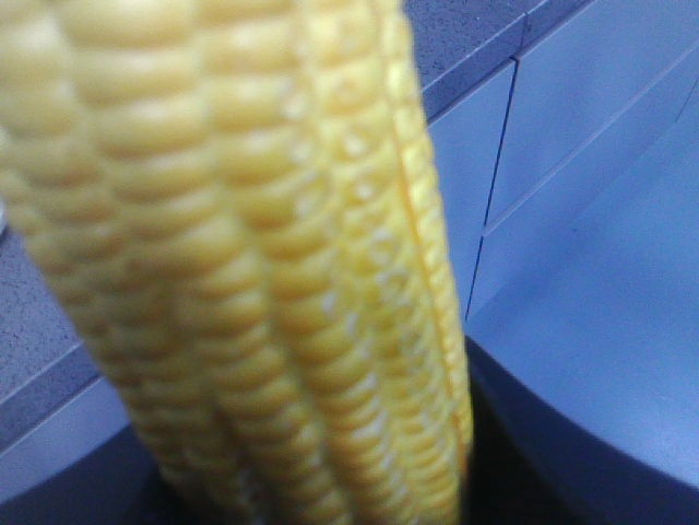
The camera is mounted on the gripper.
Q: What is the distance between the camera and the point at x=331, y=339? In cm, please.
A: The point at x=331, y=339 sits about 6.4 cm away.
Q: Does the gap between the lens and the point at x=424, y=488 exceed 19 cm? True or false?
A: False.
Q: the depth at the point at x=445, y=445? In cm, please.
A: Roughly 8.0 cm from the viewpoint.
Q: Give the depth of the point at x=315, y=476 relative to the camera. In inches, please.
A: Around 2.8 in.
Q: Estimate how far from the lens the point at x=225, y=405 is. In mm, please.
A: I'd estimate 66 mm.
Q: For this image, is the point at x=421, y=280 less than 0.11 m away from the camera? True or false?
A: True.
